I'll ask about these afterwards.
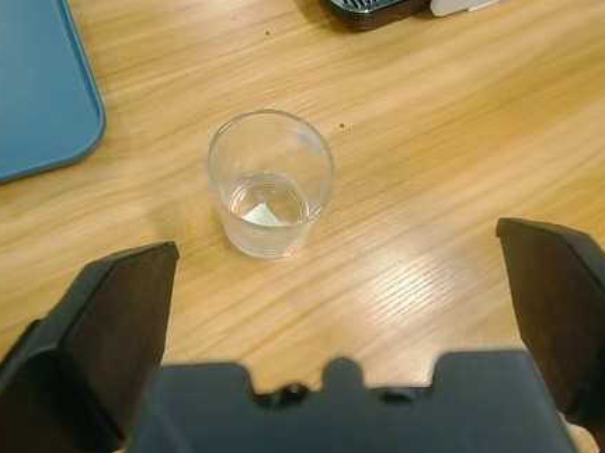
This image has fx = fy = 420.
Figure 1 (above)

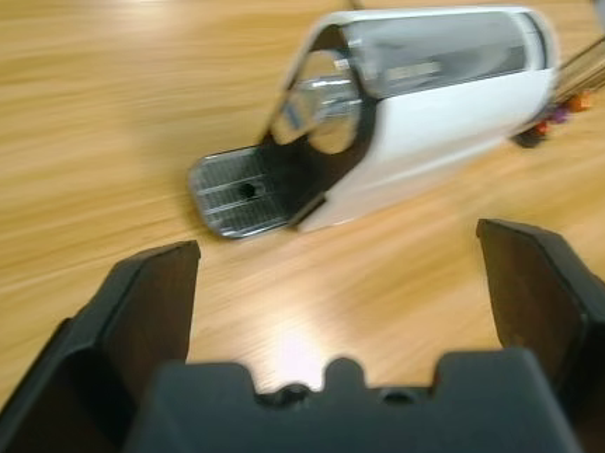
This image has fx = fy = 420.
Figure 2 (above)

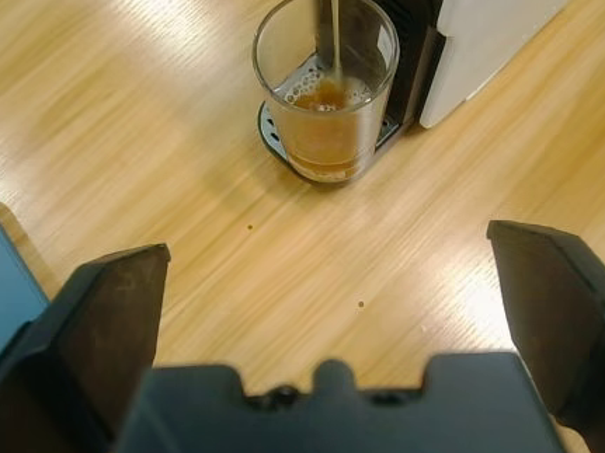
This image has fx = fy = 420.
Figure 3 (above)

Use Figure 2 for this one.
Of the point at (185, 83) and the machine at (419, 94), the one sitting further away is the point at (185, 83).
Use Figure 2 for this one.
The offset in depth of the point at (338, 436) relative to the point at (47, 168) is -13 inches.
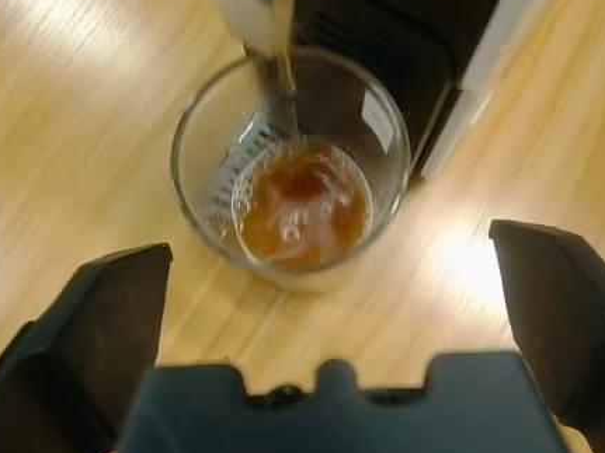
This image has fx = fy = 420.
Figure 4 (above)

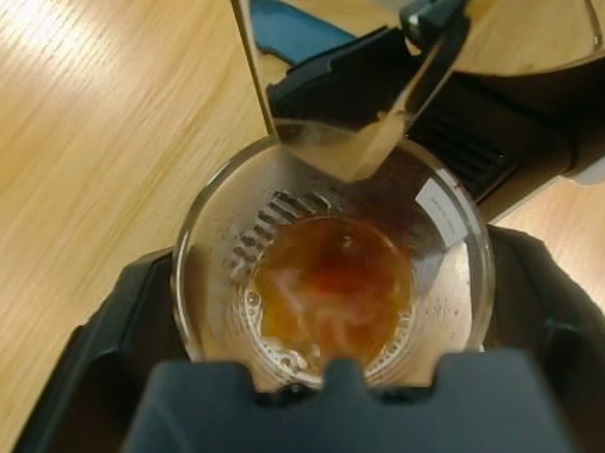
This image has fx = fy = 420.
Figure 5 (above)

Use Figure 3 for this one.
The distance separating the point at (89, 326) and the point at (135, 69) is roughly 12 inches.
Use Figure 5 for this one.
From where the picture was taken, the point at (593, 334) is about 3 inches away.
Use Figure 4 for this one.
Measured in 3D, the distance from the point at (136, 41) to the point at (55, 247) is 5 inches.
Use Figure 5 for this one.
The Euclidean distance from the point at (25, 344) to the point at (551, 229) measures 10 inches.
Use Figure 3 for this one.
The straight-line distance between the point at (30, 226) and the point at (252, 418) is 13 inches.
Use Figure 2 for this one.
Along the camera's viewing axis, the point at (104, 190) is 15 inches out.
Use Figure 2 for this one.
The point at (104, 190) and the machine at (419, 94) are 11 inches apart.
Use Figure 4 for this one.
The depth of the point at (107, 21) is 11 inches.
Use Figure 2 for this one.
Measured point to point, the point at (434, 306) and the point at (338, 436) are 19 inches apart.
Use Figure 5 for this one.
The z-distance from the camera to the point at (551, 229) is 8 inches.
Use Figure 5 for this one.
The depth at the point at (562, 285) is 3 inches.
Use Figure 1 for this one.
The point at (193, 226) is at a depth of 12 inches.
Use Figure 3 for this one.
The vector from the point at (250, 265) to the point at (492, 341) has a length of 7 inches.
